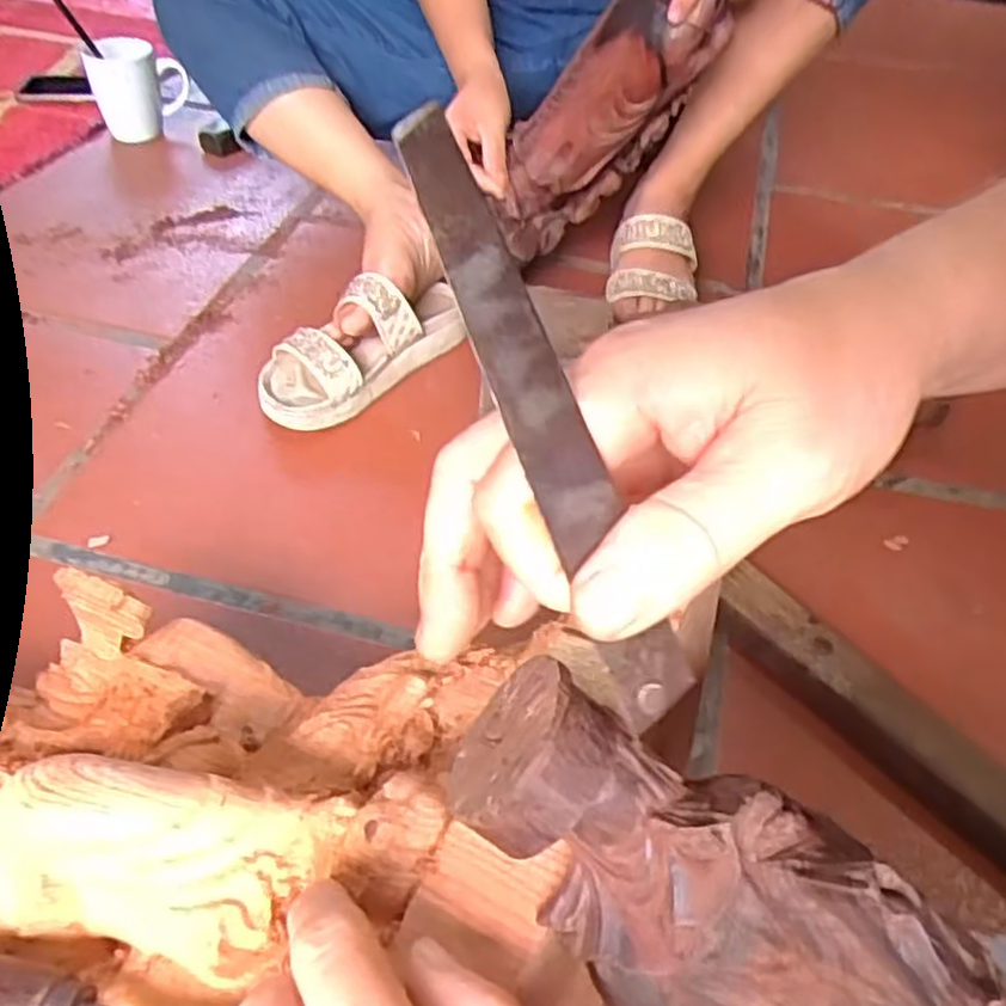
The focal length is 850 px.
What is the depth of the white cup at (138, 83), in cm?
105.3
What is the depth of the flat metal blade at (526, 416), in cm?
18.7
